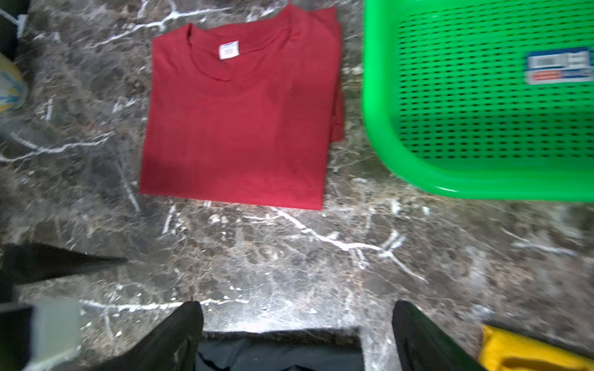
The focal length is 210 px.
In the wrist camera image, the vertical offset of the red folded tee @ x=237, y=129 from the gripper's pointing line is 30mm up.
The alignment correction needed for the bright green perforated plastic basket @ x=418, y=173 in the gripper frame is 85mm right and 32mm up.
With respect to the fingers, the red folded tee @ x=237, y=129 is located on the left.
